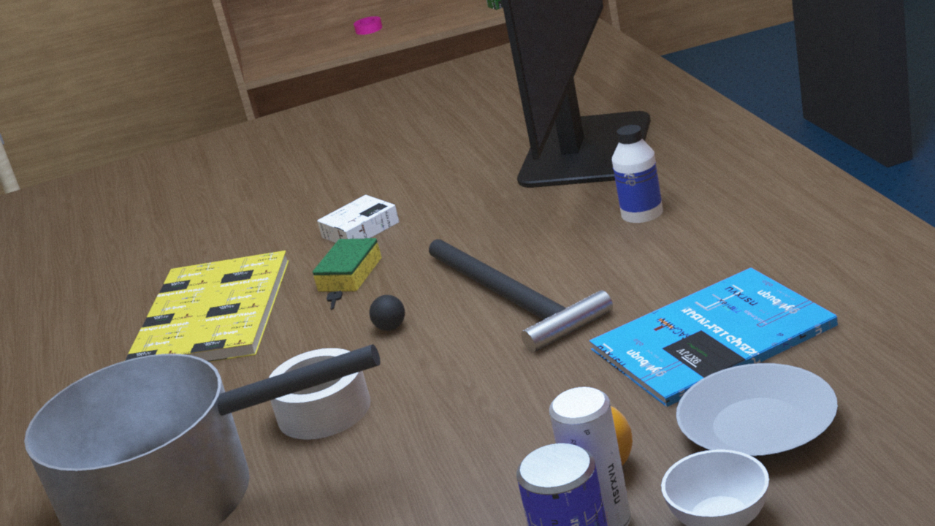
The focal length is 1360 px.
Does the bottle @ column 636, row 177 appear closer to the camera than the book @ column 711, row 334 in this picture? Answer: No
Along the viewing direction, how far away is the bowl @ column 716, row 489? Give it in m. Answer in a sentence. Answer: That's 1.24 m.
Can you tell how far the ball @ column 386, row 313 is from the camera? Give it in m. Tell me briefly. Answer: Roughly 1.60 m from the viewpoint.
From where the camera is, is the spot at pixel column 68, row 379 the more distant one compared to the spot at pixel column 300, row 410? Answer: Yes
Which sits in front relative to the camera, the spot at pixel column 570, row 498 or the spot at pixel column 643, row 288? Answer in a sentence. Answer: The closer one is the spot at pixel column 570, row 498.
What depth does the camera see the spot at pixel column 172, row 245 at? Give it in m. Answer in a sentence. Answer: It's about 1.98 m away.
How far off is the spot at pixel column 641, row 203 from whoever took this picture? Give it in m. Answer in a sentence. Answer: I'd estimate 1.73 m.
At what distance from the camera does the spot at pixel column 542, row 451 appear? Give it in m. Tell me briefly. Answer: 1.15 m, roughly.
